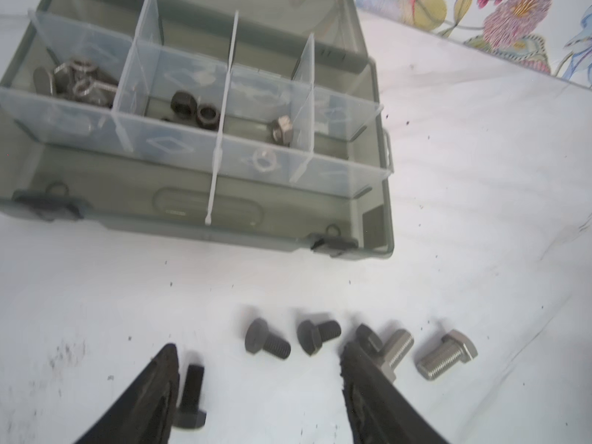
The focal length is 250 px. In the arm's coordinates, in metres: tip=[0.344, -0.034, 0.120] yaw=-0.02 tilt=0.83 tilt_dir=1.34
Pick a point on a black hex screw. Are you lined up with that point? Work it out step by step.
Black hex screw: pixel (261, 339)
Going straight down, the gripper lands at: (227, 333)
Error right in the picture: about 0.023 m
Error up in the picture: about -0.003 m
Picture right, in the arm's axes = (cos(yaw), sin(yaw)) = (cos(-0.02), sin(-0.02)) = (1.000, -0.020)
Picture up, in the arm's axes = (-sin(yaw), cos(yaw)) = (0.020, 1.000)
Move = error right * picture right + error up * picture up = 0.023 * (1.000, -0.020) + (-0.003) * (0.020, 1.000) = (0.023, -0.003) m
New position = tip + move = (0.344, -0.034) + (0.023, -0.003) = (0.367, -0.037) m
Distance to move = sqrt(0.023^2 + (-0.003)^2) = 0.023 m
Lined up (within 0.02 m)? 0.023 >= 0.02, so no
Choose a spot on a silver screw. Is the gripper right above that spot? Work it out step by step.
Silver screw: pixel (458, 349)
Going straight down, the gripper lands at: (227, 333)
Error right in the picture: about 0.203 m
Error up in the picture: about -0.016 m
Picture right, in the arm's axes = (cos(yaw), sin(yaw)) = (cos(-0.02), sin(-0.02)) = (1.000, -0.020)
Picture up, in the arm's axes = (-sin(yaw), cos(yaw)) = (0.020, 1.000)
Move = error right * picture right + error up * picture up = 0.203 * (1.000, -0.020) + (-0.016) * (0.020, 1.000) = (0.203, -0.020) m
New position = tip + move = (0.344, -0.034) + (0.203, -0.020) = (0.547, -0.054) m
Distance to move = sqrt(0.203^2 + (-0.020)^2) = 0.204 m
Lined up (within 0.02 m)? 0.204 >= 0.02, so no
